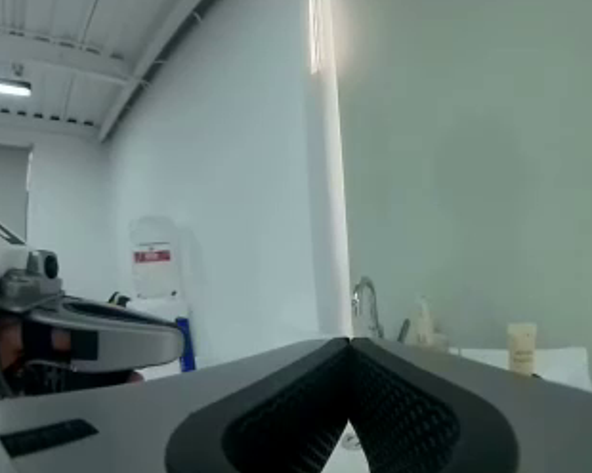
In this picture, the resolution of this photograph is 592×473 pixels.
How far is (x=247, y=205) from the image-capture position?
121.7cm

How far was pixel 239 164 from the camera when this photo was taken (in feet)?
4.127

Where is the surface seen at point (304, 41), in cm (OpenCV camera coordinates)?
(0.6, -75.1, 97.0)

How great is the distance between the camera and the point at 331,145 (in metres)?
1.021

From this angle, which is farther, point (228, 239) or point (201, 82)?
point (201, 82)

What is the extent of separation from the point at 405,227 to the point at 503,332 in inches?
16.53

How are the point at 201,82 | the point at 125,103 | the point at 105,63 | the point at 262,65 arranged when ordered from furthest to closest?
the point at 125,103 → the point at 105,63 → the point at 201,82 → the point at 262,65

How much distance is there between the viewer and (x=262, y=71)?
1149 millimetres

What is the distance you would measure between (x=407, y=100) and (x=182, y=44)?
6.357 ft

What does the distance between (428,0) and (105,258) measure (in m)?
4.225

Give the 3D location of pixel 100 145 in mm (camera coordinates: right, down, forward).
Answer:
(-2717, -1133, 3605)

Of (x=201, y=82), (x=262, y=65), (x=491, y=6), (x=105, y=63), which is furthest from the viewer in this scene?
(x=105, y=63)

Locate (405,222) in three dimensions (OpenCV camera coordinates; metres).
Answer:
(0.337, -0.039, 0.850)

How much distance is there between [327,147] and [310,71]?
302mm

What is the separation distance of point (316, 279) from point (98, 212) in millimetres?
3757

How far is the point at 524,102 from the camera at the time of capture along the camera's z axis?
56.4 centimetres

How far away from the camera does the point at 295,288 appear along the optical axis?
1018 millimetres

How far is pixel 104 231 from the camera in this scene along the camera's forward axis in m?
3.604

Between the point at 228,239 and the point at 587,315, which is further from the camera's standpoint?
the point at 228,239

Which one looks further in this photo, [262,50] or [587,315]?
[262,50]

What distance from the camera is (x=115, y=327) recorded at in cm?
16.9

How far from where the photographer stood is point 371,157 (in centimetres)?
92.6

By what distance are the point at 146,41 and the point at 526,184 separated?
110.73 inches
